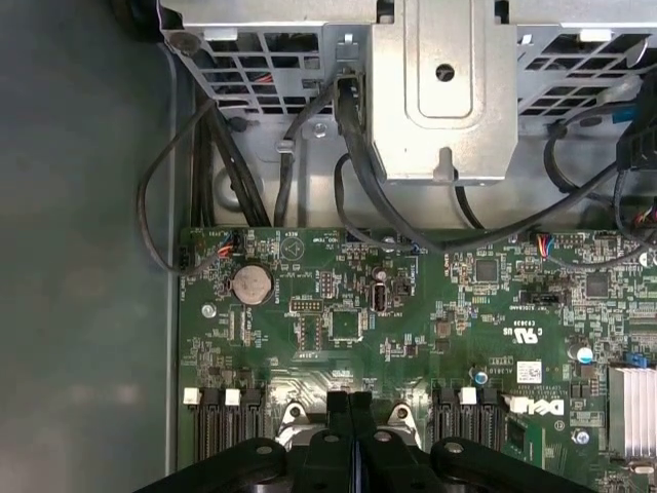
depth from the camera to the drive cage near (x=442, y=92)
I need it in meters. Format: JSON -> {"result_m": 0.134}
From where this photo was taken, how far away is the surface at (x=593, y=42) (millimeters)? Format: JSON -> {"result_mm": 147}
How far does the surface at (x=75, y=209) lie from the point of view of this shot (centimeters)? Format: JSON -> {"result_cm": 13.2}
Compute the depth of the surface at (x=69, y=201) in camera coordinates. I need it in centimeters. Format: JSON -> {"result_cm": 12.8}
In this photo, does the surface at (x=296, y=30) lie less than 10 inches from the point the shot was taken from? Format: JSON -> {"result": true}
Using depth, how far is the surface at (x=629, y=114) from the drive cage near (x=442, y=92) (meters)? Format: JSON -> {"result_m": 0.129}
